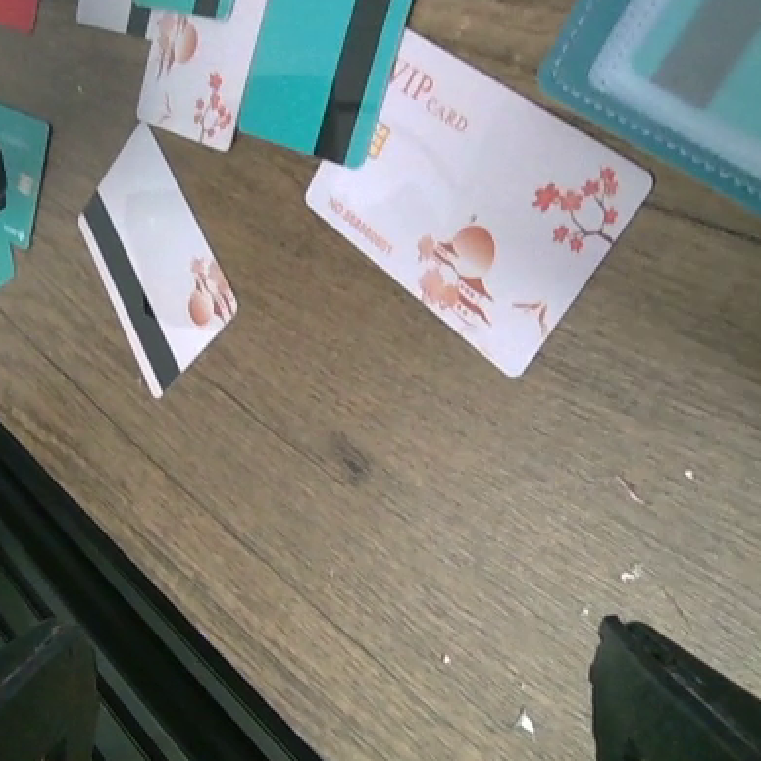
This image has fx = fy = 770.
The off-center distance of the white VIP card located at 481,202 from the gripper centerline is 0.033 meters to the right.
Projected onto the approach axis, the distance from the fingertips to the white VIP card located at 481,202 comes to 0.116 meters.
